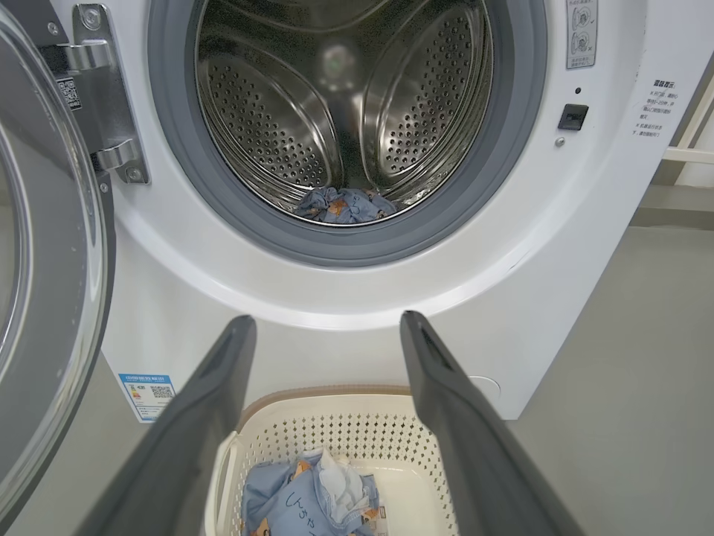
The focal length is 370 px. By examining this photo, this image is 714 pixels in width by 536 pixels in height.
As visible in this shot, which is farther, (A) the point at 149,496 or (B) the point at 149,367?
(B) the point at 149,367

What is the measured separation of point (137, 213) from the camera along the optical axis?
0.35 m

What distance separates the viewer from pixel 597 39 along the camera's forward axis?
0.976ft

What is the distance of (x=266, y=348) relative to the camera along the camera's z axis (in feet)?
1.46

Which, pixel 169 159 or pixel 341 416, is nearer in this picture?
pixel 169 159

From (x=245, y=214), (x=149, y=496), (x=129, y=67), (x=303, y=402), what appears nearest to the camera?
(x=149, y=496)

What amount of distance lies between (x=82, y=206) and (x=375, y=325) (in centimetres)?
32.6

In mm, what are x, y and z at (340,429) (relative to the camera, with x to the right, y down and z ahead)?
(-24, 218, 499)

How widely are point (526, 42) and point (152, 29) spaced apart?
0.968 ft

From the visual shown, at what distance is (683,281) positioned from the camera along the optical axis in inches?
38.13

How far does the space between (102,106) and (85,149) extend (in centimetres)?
15.8

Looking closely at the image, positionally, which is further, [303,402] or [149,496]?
[303,402]

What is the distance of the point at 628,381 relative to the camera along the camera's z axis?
2.253 ft

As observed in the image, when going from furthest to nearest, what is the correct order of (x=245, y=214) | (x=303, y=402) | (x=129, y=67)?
(x=303, y=402) > (x=245, y=214) > (x=129, y=67)

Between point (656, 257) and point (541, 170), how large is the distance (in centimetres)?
96.4

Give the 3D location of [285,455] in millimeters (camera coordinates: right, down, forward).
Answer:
(-96, 252, 494)

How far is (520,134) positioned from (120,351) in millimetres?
495

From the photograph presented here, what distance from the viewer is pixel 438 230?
0.39 meters

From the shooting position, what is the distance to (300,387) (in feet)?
1.62

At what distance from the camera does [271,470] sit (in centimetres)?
44.6

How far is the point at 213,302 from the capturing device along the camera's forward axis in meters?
0.40

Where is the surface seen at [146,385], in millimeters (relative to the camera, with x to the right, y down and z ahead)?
(-275, 154, 465)

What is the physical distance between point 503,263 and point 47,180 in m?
0.40
